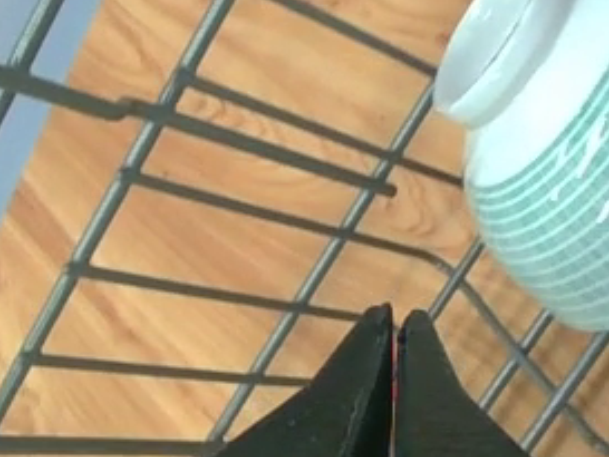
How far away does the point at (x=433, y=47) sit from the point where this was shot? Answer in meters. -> 0.403 m
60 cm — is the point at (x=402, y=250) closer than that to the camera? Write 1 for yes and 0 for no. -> 1
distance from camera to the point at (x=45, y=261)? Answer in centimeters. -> 58.3 cm
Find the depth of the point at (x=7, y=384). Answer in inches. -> 10.6 in
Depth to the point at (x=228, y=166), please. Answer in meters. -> 0.482 m
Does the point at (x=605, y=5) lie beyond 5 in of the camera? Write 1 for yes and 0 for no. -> 1
